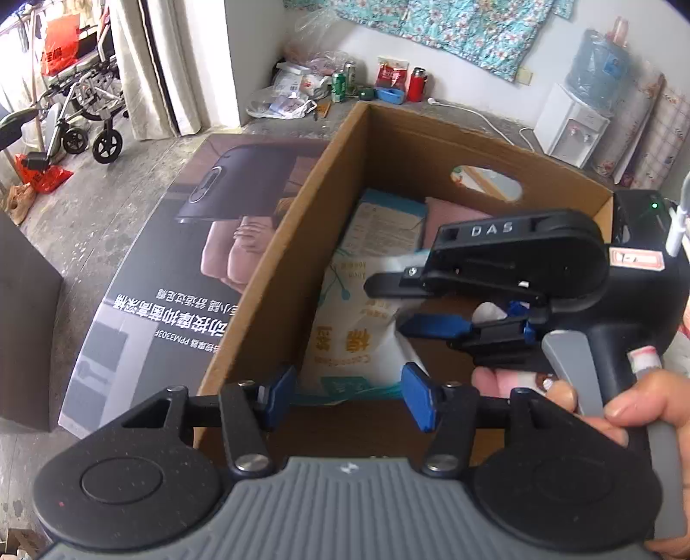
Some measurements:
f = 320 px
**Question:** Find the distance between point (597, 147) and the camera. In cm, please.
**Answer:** Point (597, 147) sits about 119.5 cm away.

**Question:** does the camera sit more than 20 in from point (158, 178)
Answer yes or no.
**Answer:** yes

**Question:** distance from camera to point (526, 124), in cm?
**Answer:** Maybe 141.1 cm.

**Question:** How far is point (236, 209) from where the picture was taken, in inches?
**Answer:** Approximately 16.2 in.

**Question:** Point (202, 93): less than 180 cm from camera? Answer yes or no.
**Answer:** yes

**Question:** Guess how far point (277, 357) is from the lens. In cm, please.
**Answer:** About 20.1 cm.

